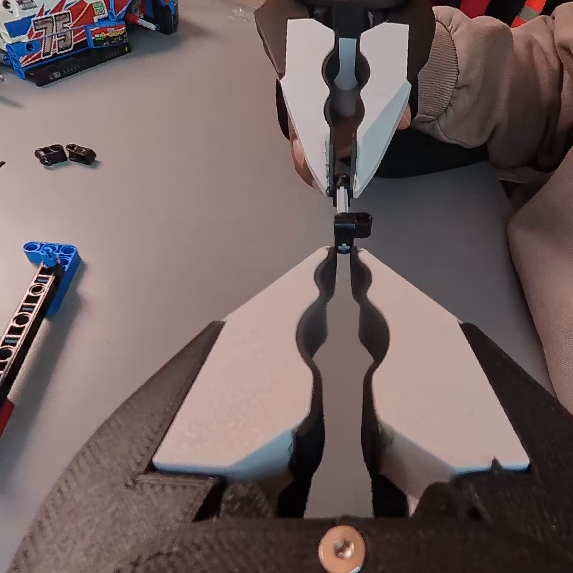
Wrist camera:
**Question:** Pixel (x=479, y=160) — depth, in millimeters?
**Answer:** 354 mm

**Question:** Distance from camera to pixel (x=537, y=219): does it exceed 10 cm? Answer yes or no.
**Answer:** Yes

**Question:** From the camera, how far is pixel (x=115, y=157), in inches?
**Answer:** 11.1 in

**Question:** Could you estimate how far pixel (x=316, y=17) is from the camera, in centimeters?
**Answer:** 20.7 cm

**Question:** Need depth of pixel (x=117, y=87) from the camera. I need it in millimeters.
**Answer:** 337 mm

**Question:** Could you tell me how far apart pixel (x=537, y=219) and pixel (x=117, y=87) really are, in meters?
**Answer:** 0.347 m

